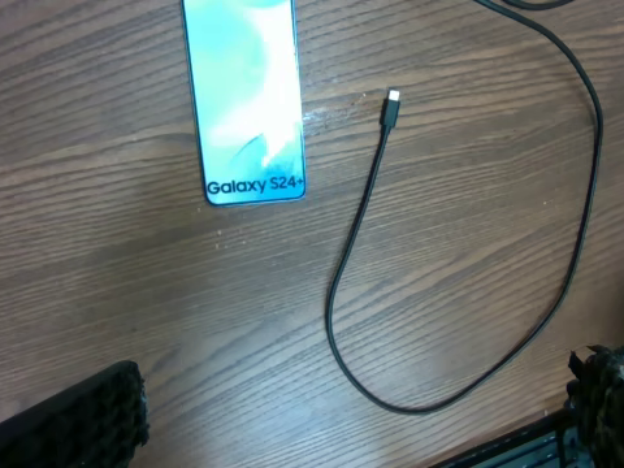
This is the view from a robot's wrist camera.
(1) From the camera, how far is the point at (x=260, y=245)? Tell me briefly.
Solution: Depth: 337mm.
(2) What's the distance between the point at (x=540, y=450) and the point at (x=610, y=178)? Tell me briefly.
Solution: It comes to 281mm.
(3) What depth does the camera see the point at (x=518, y=24) at? Tell me briefly.
Solution: 332mm from the camera.
(4) What depth does the camera see the point at (x=540, y=450) at? Tell me briefly.
Solution: Roughly 410mm from the viewpoint.
(5) Give the 3D distance separating the point at (x=334, y=355) and the point at (x=518, y=24). Tell me briefly.
Solution: Just about 318mm.
